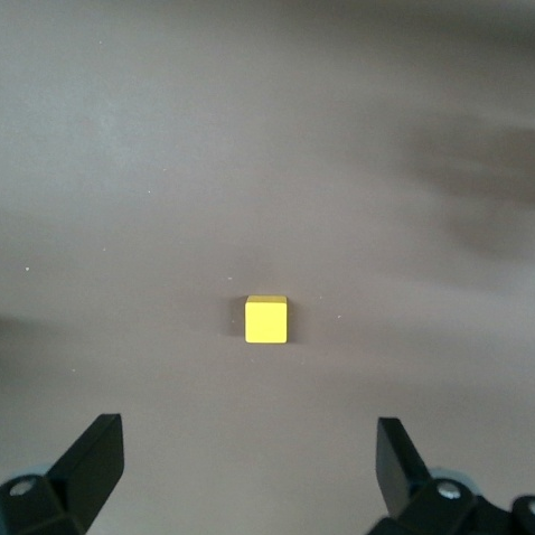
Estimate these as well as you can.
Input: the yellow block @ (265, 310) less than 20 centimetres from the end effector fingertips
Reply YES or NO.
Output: NO
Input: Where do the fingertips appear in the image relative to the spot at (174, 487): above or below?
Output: above
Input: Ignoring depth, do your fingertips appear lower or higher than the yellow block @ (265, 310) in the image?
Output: lower
